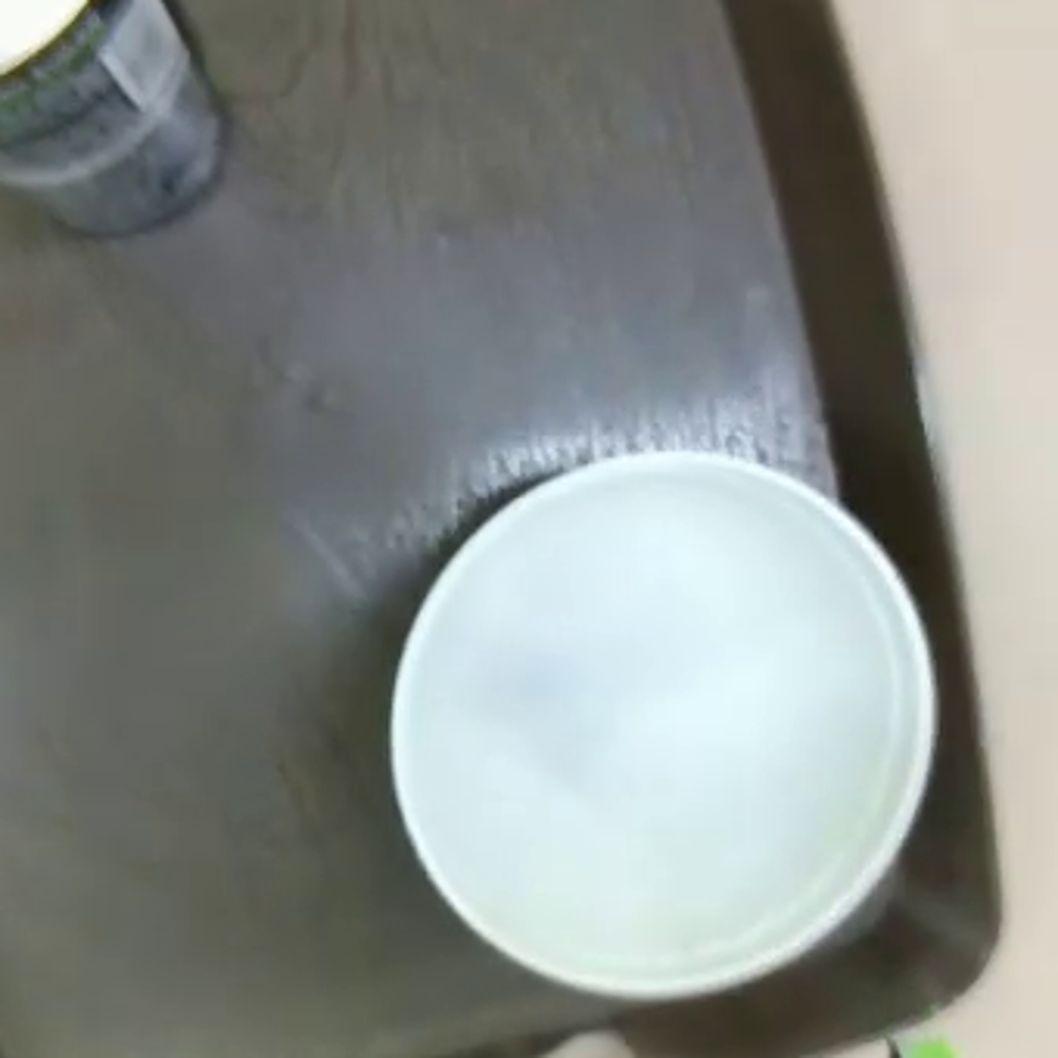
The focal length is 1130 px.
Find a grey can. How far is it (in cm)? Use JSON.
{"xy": [1, 42], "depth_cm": 13.4}
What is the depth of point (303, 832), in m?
0.271
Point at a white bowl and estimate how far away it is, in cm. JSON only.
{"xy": [658, 717], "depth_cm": 27.0}
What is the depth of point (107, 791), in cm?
26.4
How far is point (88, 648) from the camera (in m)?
0.258
